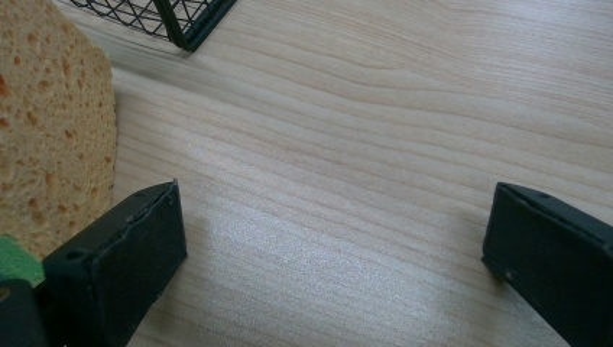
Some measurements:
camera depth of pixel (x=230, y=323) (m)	0.087
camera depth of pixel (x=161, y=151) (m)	0.112
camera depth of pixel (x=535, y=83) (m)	0.126
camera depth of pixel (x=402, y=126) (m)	0.116
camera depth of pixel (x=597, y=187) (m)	0.105
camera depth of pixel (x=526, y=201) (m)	0.070
